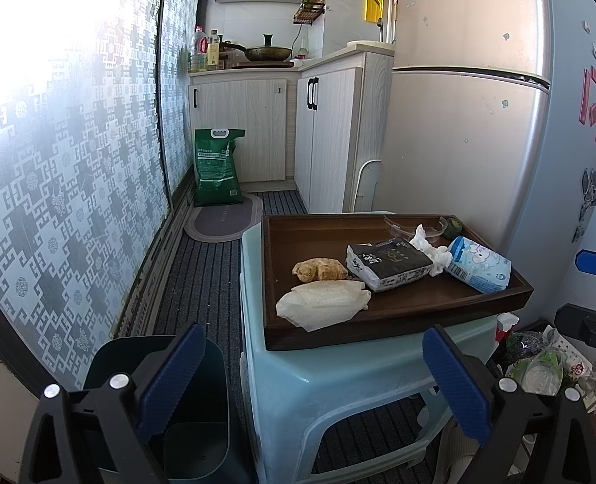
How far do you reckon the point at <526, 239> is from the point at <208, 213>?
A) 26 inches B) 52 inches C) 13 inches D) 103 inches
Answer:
B
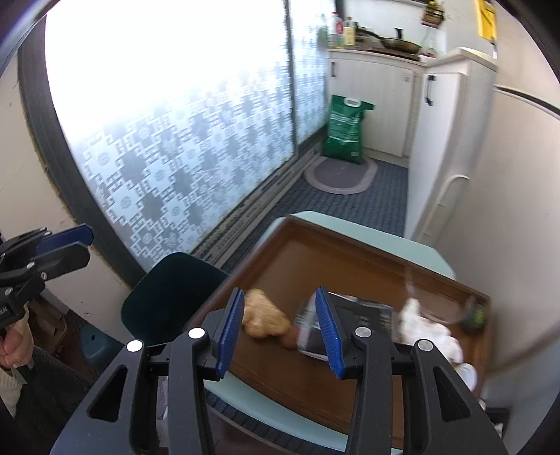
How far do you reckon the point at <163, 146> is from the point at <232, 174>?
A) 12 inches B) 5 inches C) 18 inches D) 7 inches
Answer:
A
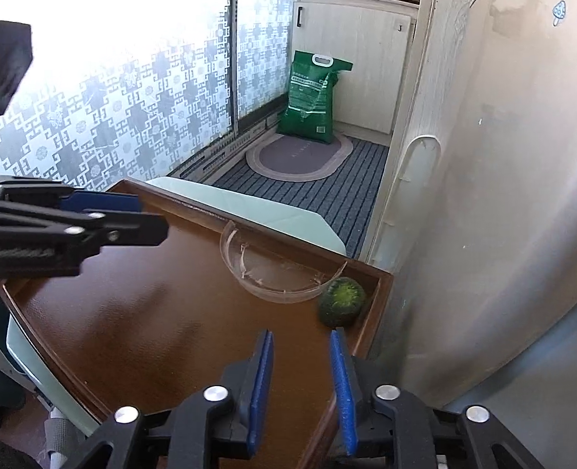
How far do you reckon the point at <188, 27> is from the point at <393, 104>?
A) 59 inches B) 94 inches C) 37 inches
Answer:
C
